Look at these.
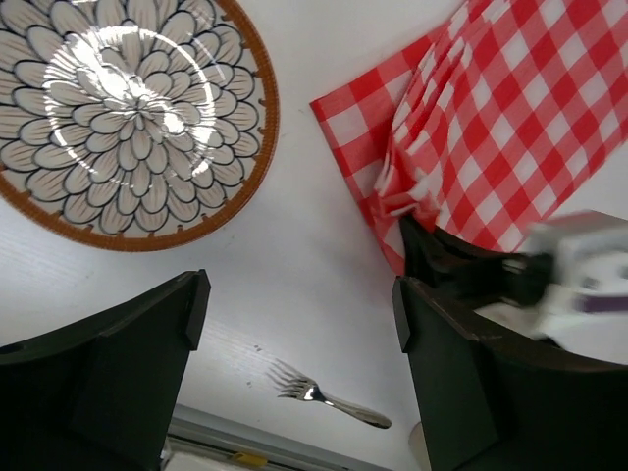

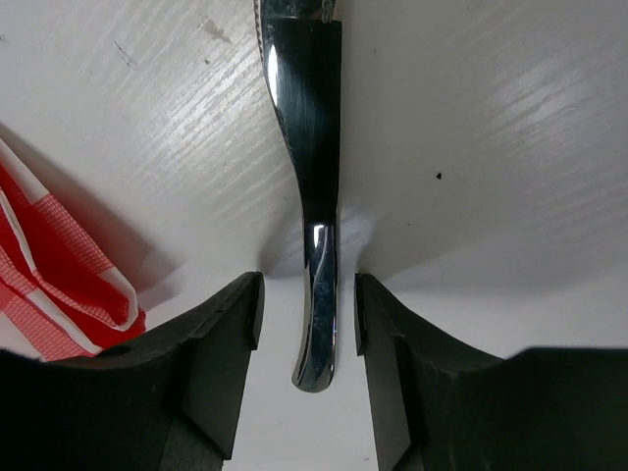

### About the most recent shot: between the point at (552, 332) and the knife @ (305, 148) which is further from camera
the point at (552, 332)

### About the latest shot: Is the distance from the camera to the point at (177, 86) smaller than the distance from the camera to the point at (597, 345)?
yep

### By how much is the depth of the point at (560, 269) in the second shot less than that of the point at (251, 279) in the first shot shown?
9.3 in

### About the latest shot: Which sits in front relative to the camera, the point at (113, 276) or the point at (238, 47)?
the point at (238, 47)

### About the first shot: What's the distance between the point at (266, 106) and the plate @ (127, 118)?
~4.1 in

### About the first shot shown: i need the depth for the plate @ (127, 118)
~11.2 in

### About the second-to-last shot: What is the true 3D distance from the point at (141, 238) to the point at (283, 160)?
~5.4 in

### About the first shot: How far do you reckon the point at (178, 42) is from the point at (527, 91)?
~14.5 in

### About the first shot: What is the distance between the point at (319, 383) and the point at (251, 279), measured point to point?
~6.1 in

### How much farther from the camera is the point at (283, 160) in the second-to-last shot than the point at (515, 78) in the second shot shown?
9.9 in

